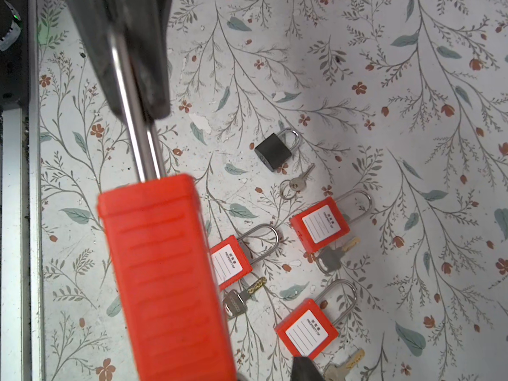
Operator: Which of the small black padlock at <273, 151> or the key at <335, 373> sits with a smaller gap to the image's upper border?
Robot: the small black padlock
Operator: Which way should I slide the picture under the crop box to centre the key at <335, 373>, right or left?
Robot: left
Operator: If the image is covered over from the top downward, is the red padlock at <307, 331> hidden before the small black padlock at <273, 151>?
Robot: no
